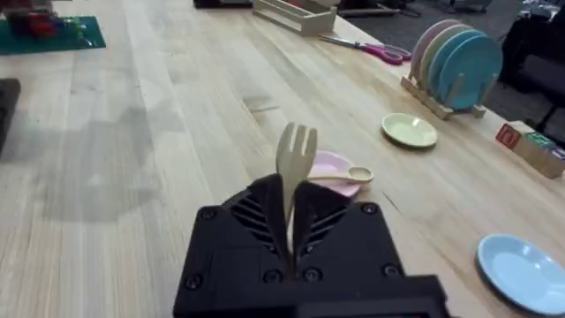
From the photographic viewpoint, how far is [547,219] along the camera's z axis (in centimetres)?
36.3

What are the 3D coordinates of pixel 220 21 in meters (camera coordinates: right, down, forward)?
(-0.155, -0.310, 0.754)

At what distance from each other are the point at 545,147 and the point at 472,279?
0.825 ft

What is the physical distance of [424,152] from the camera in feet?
1.436

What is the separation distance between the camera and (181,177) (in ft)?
1.143

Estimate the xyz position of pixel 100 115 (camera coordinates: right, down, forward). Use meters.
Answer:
(-0.242, -0.050, 0.418)

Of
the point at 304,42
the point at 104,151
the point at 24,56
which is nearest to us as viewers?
the point at 104,151

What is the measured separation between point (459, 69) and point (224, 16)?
549mm

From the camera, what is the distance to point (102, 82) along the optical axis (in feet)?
1.586

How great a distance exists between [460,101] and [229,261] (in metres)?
0.509

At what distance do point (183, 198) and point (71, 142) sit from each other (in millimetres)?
162

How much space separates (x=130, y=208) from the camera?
0.309 metres

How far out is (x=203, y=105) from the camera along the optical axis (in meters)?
0.465

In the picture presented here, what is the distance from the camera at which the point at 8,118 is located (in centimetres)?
38.0

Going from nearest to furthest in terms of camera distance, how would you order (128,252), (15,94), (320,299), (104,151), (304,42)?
(320,299) < (128,252) < (104,151) < (15,94) < (304,42)

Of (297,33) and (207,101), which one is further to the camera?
(297,33)

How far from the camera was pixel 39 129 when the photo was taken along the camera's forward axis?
384mm

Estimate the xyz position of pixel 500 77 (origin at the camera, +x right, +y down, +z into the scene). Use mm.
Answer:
(1905, -681, 2858)

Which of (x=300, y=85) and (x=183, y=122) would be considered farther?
(x=300, y=85)

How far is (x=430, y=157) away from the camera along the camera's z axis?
43.0cm

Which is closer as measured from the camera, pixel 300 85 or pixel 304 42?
pixel 300 85

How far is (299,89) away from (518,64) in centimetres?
294.8

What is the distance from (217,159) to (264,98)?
0.162 m
